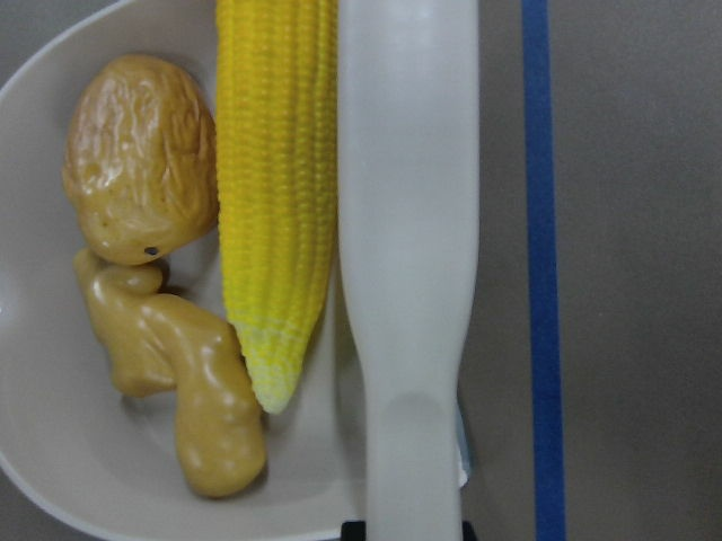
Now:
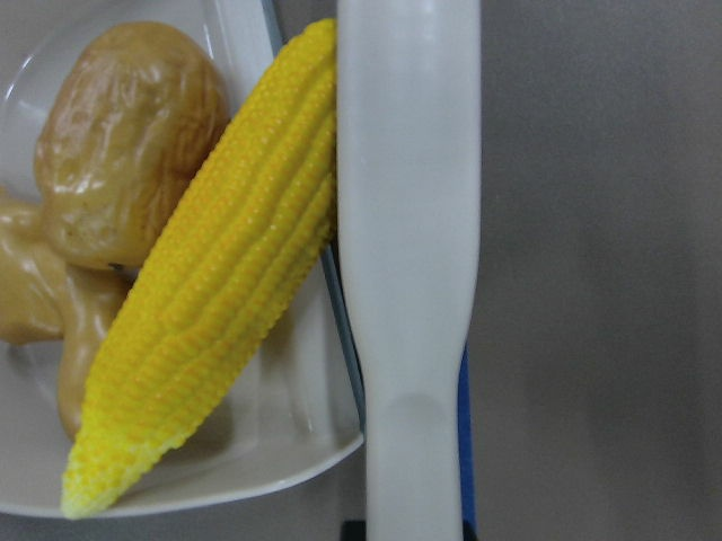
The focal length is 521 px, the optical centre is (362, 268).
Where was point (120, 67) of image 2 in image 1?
moved
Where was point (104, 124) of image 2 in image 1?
moved
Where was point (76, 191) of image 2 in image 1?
moved
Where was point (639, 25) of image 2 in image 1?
out of view
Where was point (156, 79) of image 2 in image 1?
moved
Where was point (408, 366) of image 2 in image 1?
moved
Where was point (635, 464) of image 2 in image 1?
out of view
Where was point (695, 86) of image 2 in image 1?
out of view
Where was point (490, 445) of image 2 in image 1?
out of view
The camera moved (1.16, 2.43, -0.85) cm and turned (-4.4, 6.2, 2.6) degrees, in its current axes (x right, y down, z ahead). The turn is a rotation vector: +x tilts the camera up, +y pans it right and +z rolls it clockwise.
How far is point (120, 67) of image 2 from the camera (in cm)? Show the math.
In image 1: it moved, so can't triangulate
Estimated depth ≈ 17.6 cm
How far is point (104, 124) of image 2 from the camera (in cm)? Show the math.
In image 1: it moved, so can't triangulate
Estimated depth ≈ 17.6 cm
